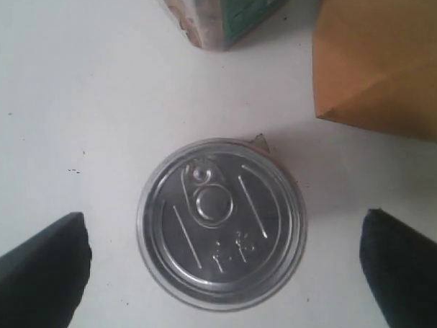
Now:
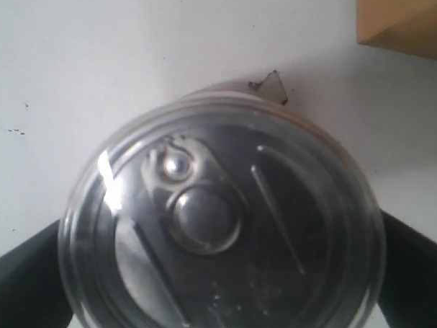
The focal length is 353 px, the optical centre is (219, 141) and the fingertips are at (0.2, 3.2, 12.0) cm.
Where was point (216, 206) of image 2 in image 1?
[219, 197]
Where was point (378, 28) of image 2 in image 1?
[326, 108]
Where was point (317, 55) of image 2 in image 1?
[290, 124]
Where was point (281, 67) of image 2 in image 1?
[265, 131]
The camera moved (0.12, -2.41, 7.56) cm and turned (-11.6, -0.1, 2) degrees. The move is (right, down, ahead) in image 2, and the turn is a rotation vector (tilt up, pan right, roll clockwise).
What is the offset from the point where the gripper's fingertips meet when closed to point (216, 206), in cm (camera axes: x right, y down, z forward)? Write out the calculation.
Match in image 1: (219, 197)
Lens distortion: small
Without the rotation = (219, 197) rotated by (11.6, 0.1, -2) degrees = (220, 125)
Disparity in y = 125 - 206 = -81 px
Pixels from centre = 125 - 141 = -16 px
Depth = (focal length * move down - pixels from centre * move ahead) / disparity = (353 * (-2.41) - (-16) * 7.56) / (-81) = (-850.73 - (-120.96)) / (-81) = -729.77 / (-81) = 9.0 cm
Right of the camera = (x - centre x) * depth / focal length = (216 - 219) * 9.0 / 353 = -0.1 cm
Down from the camera = (y - centre y) * depth / focal length = (206 - 141) * 9.0 / 353 = 1.7 cm
Offset = (right, down, depth) - fingertips = (-0.1, 1.7, 9.0) - (0.2, 3.2, 12.0) = (-0.3, -1.5, -3.0) cm
Between the fingers? no
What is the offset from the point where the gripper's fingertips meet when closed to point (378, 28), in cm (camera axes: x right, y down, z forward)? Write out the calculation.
Match in image 1: (326, 108)
Lens distortion: small
Without the rotation = (326, 108) rotated by (11.6, 0.1, -2) degrees = (329, 29)
Disparity in x = 329 - 378 = -49 px
Pixels from centre = 329 - 219 = 110 px
Depth = (focal length * move right - pixels from centre * move ahead) / disparity = (353 * 0.12 - 110 * 7.56) / (-49) = (42.36 - 831.6) / (-49) = -789.24 / (-49) = 16.1 cm
Right of the camera: about 7.1 cm
Down from the camera: about -5.1 cm
Offset = (right, down, depth) - fingertips = (7.1, -5.1, 16.1) - (0.2, 3.2, 12.0) = (6.9, -8.3, 4.1) cm
Between the fingers? no
